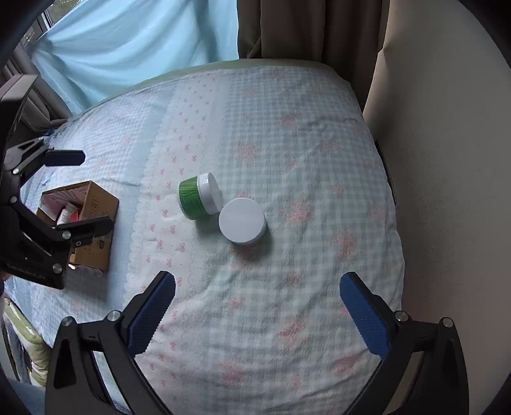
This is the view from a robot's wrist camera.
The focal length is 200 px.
Q1. If a hook dragged the cardboard box at pixel (95, 202) horizontally until it reached the nearer side edge of the picture, would it move right or left?
A1. left

Q2. To lose sight of the cardboard box at pixel (95, 202) as quickly as possible by panning, which way should the camera go, left or right?
A2. right

